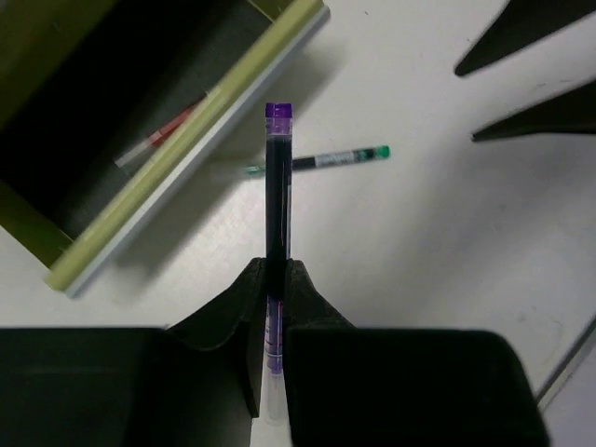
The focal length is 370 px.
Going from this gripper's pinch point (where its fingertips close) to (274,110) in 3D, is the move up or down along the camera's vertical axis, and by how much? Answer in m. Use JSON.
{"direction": "up", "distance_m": 0.058}

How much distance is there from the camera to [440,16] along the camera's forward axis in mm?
296

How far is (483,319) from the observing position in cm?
28.4

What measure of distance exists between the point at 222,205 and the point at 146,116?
0.089 metres

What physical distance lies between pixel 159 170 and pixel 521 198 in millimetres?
271

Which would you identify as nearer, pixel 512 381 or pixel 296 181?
pixel 512 381

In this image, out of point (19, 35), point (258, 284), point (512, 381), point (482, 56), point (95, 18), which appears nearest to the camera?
point (512, 381)

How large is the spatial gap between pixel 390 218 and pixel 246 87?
0.148 metres

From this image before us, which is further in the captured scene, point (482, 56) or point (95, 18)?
point (95, 18)

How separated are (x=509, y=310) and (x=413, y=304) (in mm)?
75

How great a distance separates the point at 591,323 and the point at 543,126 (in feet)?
0.735

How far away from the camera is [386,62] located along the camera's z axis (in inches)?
11.64

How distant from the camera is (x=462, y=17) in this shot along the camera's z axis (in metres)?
0.296

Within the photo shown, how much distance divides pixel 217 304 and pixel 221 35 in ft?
0.837

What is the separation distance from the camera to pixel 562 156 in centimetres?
28.8

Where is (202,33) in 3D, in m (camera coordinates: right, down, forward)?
(-0.069, -0.151, 0.283)

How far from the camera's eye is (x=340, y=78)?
296 mm

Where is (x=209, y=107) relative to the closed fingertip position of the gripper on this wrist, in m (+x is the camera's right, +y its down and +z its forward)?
(-0.044, -0.089, 0.070)

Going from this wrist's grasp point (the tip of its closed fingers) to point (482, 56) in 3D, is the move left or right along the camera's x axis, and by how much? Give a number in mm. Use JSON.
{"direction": "right", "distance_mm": 96}

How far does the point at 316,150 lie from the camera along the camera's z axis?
0.962ft

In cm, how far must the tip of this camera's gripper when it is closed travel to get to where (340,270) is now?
14.7

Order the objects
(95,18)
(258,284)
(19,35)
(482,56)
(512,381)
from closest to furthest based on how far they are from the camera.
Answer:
(512,381)
(258,284)
(482,56)
(19,35)
(95,18)

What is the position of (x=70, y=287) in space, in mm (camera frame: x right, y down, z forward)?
(-134, 36, 219)

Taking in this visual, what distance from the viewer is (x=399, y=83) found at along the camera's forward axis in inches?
11.59

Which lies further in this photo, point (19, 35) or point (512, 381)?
point (19, 35)

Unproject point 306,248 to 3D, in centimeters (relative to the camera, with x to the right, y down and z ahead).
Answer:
(1.3, 1.7, 29.0)

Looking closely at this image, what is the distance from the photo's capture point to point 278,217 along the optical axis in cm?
13.9
